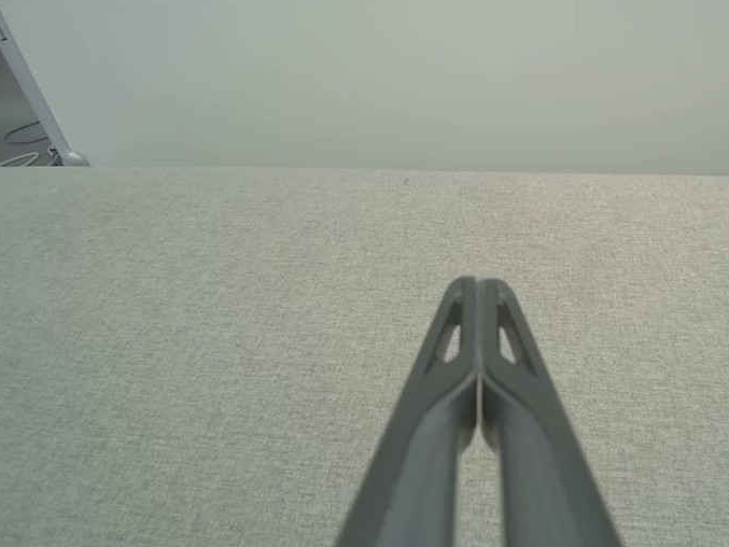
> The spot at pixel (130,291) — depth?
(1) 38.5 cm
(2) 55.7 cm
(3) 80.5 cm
1
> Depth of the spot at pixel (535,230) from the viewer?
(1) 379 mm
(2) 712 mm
1
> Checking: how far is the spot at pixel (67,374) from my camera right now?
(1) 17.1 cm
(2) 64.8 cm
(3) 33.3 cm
3
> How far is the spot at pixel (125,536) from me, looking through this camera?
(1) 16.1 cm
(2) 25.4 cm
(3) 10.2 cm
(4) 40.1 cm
2
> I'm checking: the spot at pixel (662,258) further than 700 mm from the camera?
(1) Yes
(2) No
2
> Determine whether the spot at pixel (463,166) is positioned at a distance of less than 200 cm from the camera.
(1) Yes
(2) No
1
